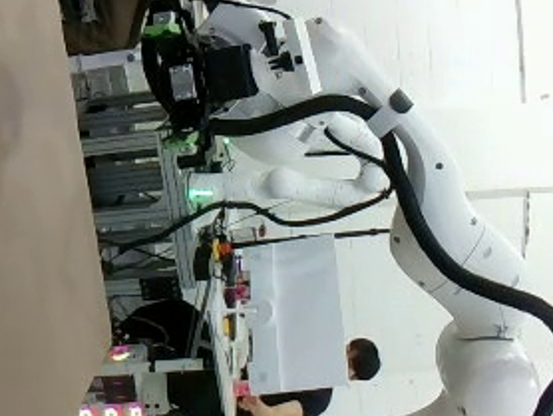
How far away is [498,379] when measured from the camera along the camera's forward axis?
776 mm

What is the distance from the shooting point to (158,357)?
9.527 feet

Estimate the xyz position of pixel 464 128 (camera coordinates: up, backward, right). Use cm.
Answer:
(44.2, -379.1, 101.8)

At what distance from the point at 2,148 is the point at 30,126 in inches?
3.51

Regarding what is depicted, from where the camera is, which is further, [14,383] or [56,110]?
[56,110]

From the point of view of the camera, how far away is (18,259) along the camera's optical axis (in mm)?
698

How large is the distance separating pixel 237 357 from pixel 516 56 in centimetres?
215.3

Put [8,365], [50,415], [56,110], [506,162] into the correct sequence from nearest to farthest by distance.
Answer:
[8,365]
[50,415]
[56,110]
[506,162]

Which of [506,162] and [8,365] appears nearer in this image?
[8,365]

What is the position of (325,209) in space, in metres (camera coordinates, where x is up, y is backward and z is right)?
(-0.004, -2.636, 0.181)

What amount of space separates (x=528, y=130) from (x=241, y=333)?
1.965m

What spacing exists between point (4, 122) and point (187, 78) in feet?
0.681

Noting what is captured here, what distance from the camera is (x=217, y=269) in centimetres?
284.9

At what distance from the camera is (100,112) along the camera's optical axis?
2896 mm

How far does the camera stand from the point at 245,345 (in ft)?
9.542

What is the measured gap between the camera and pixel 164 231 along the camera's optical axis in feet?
8.536

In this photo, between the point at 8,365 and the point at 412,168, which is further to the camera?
the point at 412,168

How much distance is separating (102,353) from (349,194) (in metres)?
1.745

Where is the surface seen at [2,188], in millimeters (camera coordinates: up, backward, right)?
(24, -671, -267)

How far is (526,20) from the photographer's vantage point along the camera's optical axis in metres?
3.575

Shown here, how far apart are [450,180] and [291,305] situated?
79.05 inches

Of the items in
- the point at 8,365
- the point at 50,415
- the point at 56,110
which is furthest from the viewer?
the point at 56,110

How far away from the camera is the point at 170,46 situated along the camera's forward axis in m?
0.595
